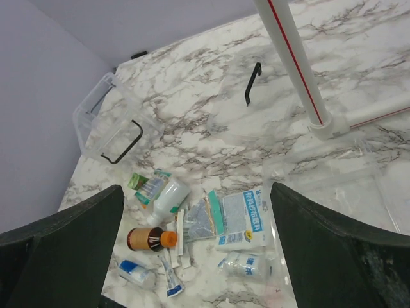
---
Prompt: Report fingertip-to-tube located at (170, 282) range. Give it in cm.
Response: 36.2 cm

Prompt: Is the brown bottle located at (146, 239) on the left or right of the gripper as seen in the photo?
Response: left

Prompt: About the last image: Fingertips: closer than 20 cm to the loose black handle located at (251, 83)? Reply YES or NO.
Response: NO

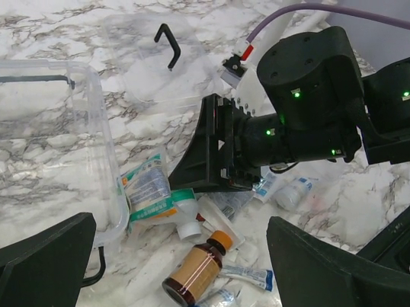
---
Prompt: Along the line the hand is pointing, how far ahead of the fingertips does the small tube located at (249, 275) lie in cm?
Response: 8.0 cm

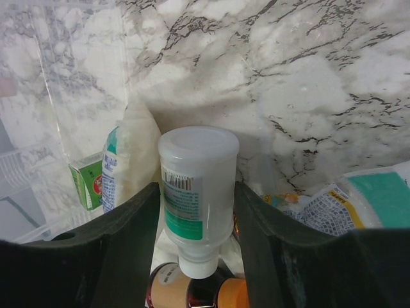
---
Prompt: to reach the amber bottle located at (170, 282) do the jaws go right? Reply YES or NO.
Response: NO

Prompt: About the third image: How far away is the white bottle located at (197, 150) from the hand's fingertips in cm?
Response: 2.9 cm

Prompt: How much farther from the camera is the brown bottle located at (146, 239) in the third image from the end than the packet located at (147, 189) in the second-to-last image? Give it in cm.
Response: 10.0 cm

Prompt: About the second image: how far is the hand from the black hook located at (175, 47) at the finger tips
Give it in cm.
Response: 42.8 cm

